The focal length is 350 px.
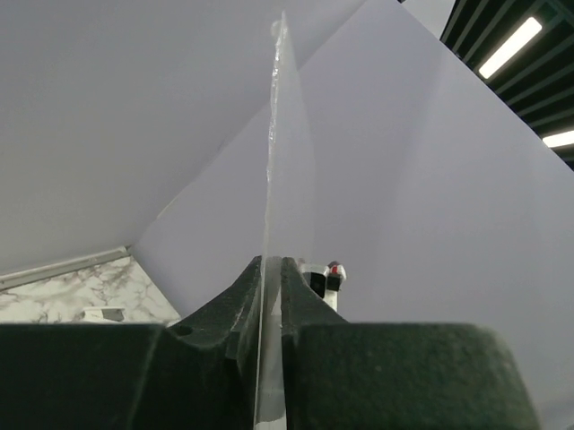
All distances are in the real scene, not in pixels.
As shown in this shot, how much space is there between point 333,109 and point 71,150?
56.4 centimetres

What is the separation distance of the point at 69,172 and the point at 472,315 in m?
0.863

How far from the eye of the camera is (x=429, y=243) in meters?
0.810

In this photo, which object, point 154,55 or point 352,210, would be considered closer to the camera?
point 154,55

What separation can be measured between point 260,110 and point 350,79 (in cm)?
23.8

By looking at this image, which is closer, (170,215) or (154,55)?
(154,55)

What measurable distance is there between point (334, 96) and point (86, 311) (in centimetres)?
73.4

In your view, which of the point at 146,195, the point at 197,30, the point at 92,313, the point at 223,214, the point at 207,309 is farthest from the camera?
the point at 223,214

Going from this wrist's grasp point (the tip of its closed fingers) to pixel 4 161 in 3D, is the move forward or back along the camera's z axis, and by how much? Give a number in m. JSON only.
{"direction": "forward", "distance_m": 0.317}

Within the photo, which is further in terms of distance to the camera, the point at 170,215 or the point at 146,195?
the point at 170,215

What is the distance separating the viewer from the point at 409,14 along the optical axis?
0.786 meters

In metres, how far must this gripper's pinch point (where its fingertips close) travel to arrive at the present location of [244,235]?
0.811

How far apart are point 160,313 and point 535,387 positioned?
911mm

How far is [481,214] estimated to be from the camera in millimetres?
772

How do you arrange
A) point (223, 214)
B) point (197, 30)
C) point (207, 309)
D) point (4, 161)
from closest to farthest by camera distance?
point (207, 309)
point (4, 161)
point (197, 30)
point (223, 214)

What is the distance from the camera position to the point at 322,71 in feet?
2.787

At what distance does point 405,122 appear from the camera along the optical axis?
2.647 ft

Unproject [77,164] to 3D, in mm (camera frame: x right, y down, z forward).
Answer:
(-353, -91, 578)

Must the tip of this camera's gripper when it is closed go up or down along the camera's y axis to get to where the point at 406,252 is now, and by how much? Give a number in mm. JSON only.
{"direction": "down", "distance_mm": 59}

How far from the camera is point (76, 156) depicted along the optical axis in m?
0.560

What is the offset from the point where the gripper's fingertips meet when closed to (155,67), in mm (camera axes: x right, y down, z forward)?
(-196, -248, 377)

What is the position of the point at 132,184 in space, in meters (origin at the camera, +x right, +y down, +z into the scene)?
(-0.344, -0.075, 0.763)

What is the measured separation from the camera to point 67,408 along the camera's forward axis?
0.029 meters

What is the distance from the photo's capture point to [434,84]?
780 mm

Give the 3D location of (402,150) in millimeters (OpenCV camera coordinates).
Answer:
(260, -159, 814)

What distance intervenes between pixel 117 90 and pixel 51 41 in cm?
12.8

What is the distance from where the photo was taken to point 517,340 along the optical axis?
0.771 metres
